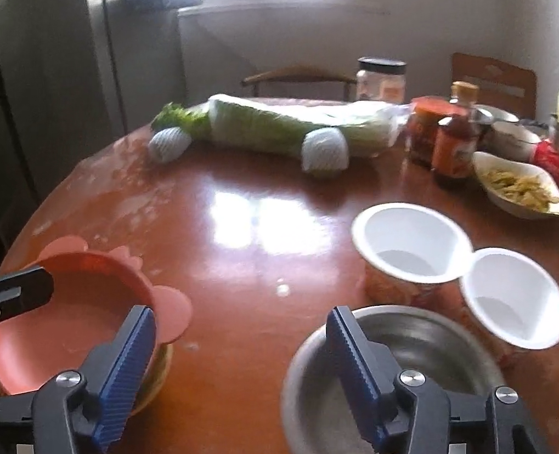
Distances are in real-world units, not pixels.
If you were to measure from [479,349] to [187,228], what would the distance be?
1.032ft

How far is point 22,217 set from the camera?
119.4 cm

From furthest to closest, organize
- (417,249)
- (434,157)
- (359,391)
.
1. (434,157)
2. (417,249)
3. (359,391)

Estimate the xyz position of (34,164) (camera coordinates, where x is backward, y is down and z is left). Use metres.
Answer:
(-1.010, -0.237, 0.912)

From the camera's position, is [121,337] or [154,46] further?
[154,46]

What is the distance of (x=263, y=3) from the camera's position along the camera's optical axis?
120.3cm

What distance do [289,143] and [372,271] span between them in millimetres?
279

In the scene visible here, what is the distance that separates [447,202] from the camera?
0.423m

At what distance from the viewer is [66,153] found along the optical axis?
0.968 metres

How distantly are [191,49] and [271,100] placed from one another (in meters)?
0.798

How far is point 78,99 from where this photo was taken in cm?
84.5

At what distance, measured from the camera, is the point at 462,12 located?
109.9 cm

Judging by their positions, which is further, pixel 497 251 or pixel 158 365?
pixel 497 251

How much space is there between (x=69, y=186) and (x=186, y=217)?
0.780 ft

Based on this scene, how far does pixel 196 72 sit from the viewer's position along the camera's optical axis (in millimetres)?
1391

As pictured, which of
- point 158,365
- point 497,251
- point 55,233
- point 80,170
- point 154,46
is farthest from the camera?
point 154,46

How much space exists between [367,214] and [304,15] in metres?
1.271

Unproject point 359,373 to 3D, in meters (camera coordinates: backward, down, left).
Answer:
(-0.086, 0.040, -0.023)

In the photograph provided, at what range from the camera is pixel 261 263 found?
33.0cm

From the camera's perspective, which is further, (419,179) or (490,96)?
(490,96)

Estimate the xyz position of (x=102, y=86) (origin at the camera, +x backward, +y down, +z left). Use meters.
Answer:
(-0.820, -0.408, 0.503)

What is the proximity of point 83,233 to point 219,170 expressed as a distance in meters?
0.215

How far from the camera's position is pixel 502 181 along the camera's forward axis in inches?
17.19
